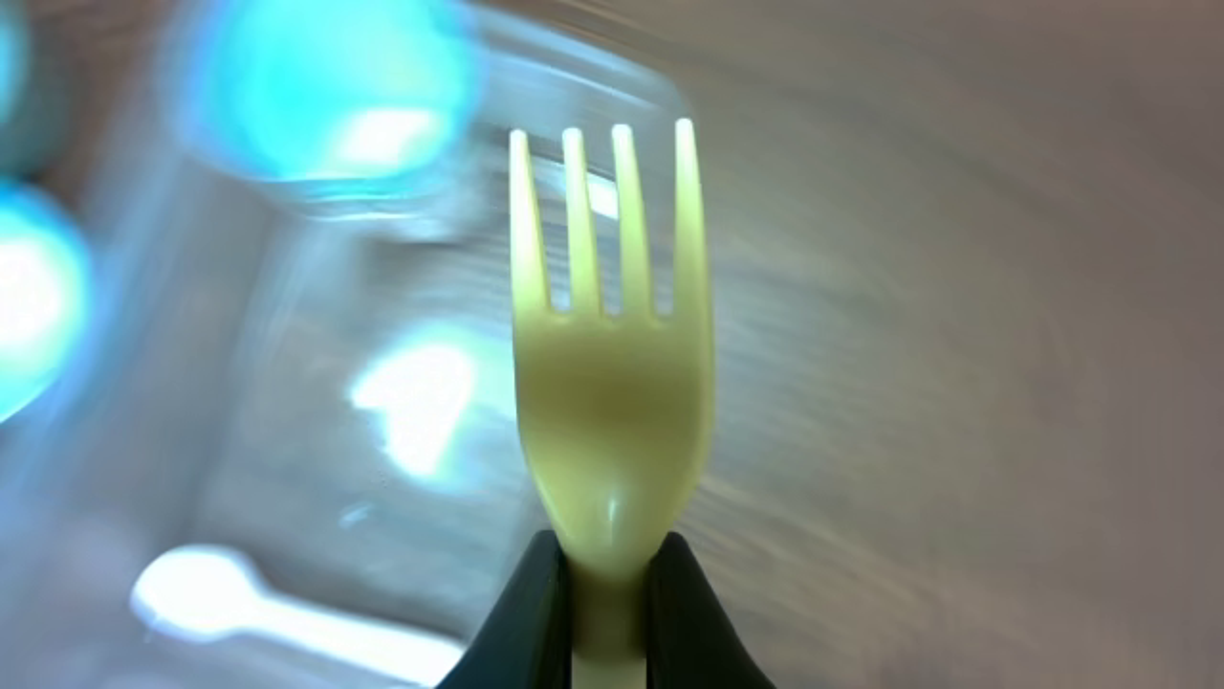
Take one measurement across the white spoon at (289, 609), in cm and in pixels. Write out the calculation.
Physical size ≈ 16.5 cm
Endpoints: (139, 581), (457, 641)
Size in pixels = √((457 − 139)² + (641 − 581)²) = 324 px
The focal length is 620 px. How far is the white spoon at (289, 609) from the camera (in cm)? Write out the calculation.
Depth = focal length × physical size ÷ size in pixels = 620 × 16.5 ÷ 324 = 31.6 cm
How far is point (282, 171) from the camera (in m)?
0.203
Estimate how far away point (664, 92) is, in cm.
33.4
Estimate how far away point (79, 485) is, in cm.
31.7
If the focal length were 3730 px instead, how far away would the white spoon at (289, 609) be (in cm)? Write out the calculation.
Depth = focal length × physical size ÷ size in pixels = 3730 × 16.5 ÷ 324 = 190.0 cm
